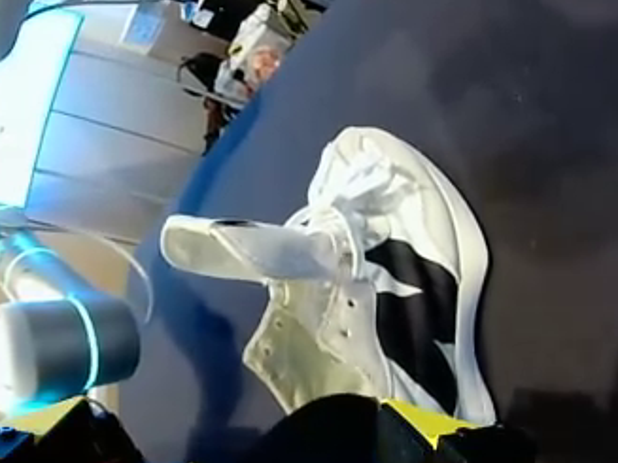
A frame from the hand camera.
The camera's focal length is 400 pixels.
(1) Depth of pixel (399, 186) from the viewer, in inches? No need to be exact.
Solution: Around 9 inches.
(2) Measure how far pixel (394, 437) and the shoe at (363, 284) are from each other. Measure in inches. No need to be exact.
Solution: Around 4 inches.
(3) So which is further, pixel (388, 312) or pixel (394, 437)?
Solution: Pixel (388, 312).
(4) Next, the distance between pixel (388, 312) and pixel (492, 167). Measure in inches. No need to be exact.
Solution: Around 5 inches.
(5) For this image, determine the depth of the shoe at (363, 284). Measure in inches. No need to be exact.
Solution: Around 8 inches.
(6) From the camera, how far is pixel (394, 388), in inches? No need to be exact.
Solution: Around 6 inches.
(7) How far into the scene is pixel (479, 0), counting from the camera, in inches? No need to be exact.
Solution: Around 11 inches.
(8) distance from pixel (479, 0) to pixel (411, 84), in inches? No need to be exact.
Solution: Around 4 inches.
